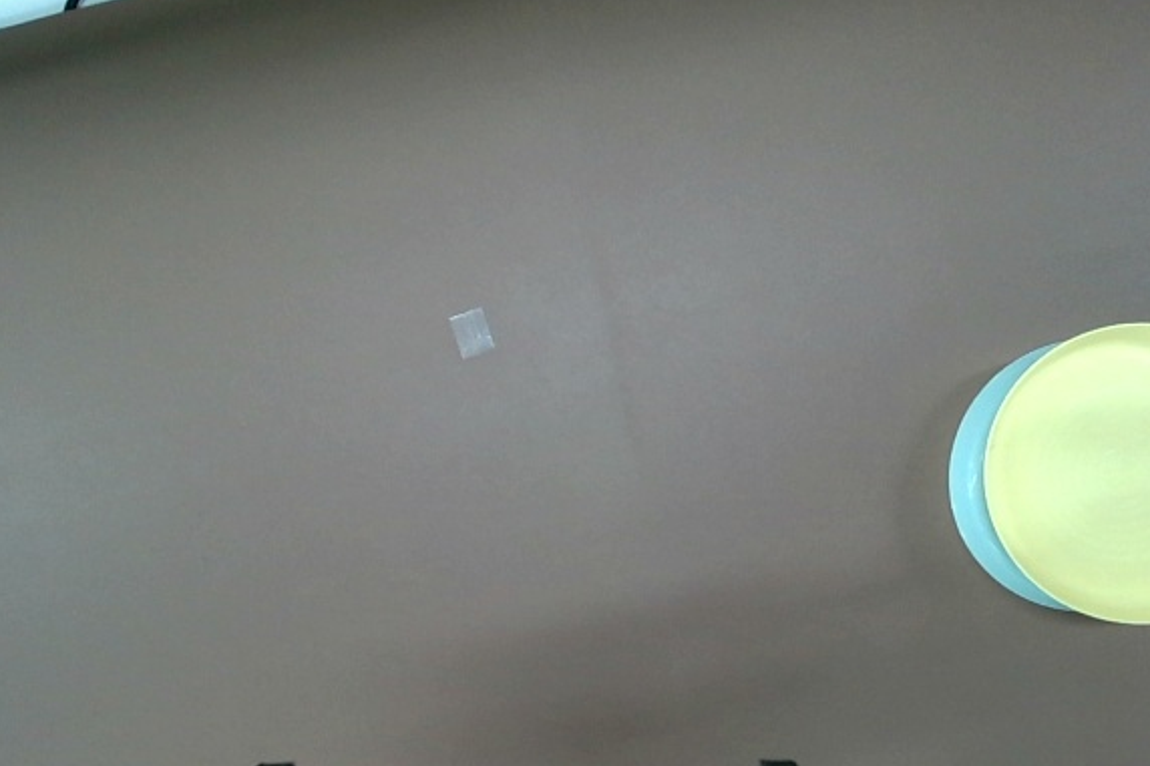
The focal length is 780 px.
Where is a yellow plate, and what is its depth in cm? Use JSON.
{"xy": [1100, 447], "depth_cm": 49.8}
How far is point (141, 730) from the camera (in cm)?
56.4
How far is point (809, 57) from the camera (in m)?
0.51
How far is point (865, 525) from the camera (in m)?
0.53
